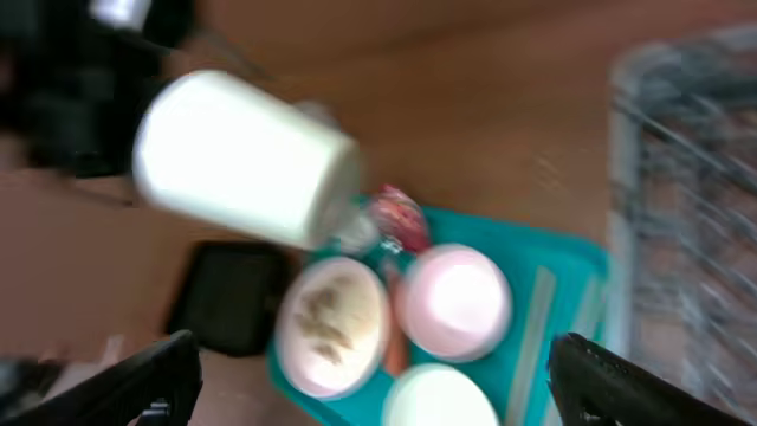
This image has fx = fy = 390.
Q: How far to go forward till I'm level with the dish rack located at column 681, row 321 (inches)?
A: 7 in.
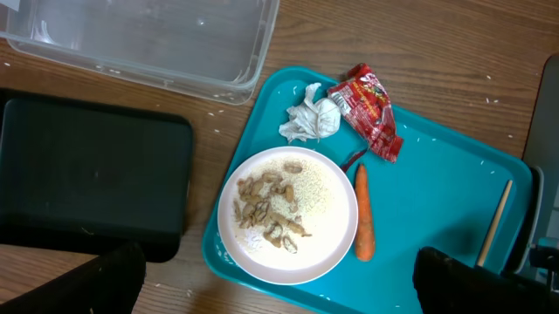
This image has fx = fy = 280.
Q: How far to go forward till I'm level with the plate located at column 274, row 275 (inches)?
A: 8 in.
